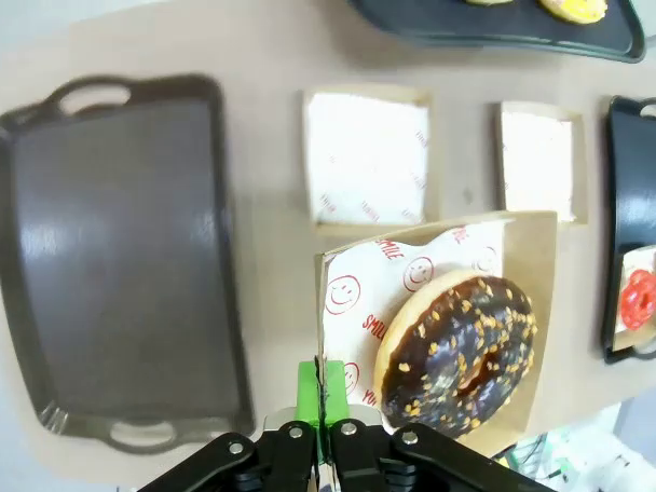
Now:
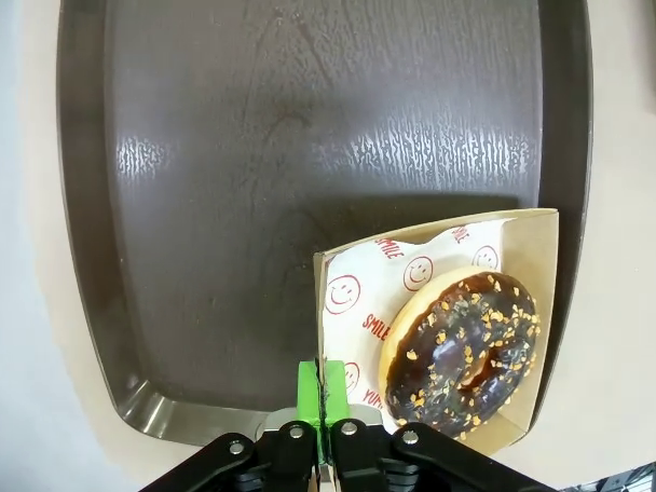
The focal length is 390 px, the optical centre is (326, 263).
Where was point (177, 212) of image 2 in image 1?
[56, 313]
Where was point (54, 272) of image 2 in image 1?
[0, 344]
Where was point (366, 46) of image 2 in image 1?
[126, 229]
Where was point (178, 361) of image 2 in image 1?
[66, 392]
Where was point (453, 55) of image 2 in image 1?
[166, 228]
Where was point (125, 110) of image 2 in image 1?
[28, 261]
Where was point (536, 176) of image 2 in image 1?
[220, 284]
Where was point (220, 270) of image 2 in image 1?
[78, 342]
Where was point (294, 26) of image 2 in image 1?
[94, 221]
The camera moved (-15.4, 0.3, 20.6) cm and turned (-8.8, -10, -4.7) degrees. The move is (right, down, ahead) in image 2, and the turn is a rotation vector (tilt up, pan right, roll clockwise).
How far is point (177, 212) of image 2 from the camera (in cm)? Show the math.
Same point in image 1: (56, 313)
Lens distortion: too large to triangulate
Depth ≈ 21.1 cm
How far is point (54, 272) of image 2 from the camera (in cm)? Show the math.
Same point in image 1: (0, 344)
Lens distortion: too large to triangulate
Depth ≈ 23.4 cm
